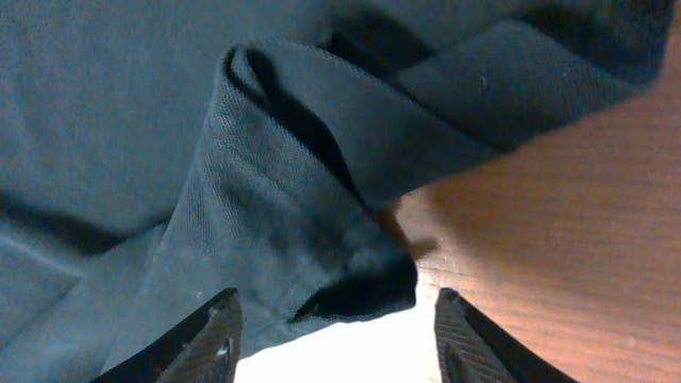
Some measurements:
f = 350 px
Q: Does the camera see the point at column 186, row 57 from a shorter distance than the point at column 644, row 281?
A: No.
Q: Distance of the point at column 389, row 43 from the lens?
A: Roughly 123 mm.
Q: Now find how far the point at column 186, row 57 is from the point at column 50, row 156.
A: Roughly 98 mm.
